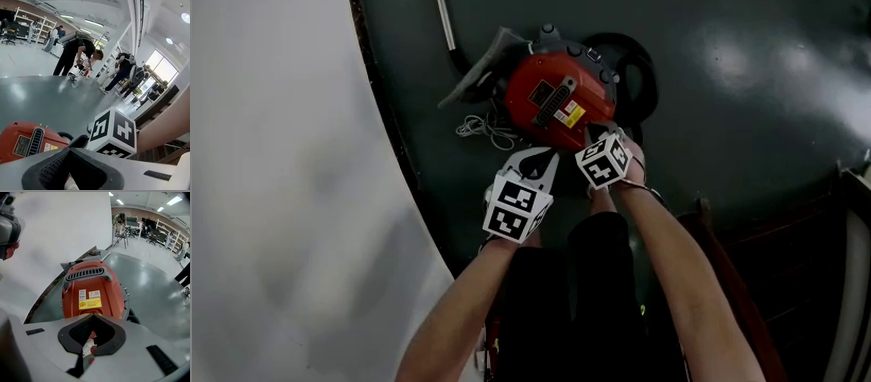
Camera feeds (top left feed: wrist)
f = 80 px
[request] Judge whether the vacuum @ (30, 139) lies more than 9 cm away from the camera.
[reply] Yes.
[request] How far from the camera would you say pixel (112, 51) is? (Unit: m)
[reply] 2.856 m.
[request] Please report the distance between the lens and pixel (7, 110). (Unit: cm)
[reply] 46.3 cm.
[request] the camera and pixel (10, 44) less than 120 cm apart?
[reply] No.
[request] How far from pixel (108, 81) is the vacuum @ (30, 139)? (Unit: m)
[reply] 3.156 m.
